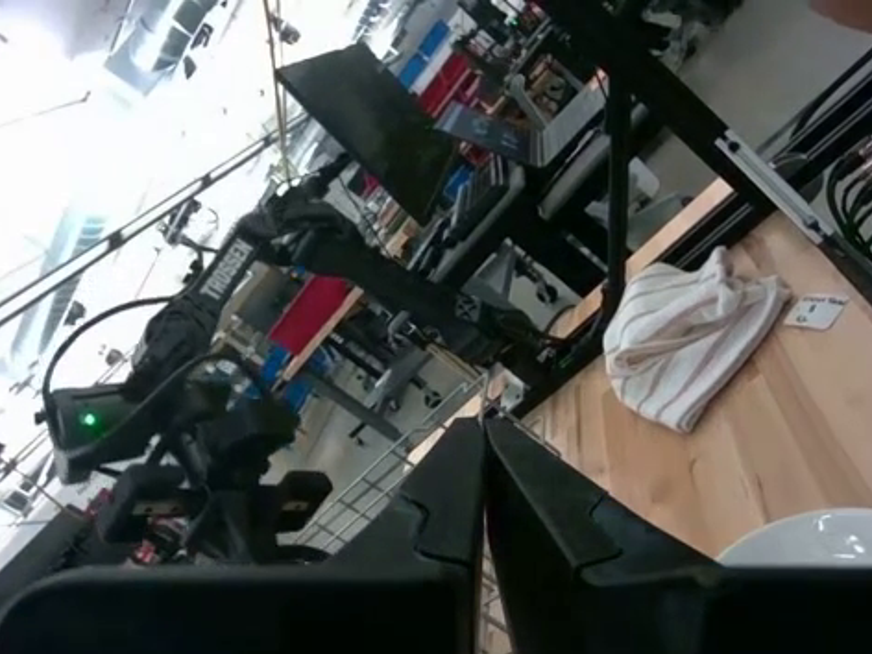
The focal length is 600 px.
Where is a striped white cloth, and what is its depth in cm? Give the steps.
Position in the image: (691, 322)
Endpoints: (625, 401), (730, 266)
Apparent size = sqrt((730 - 625)**2 + (401 - 266)**2) = 171 px
Actual size ~ 17.2 cm
Depth = focal length * actual size / apparent size = 600 * 17.2 / 171 = 60.4 cm
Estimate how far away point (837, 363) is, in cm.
45.9
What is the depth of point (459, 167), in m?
1.49
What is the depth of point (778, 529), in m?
0.38
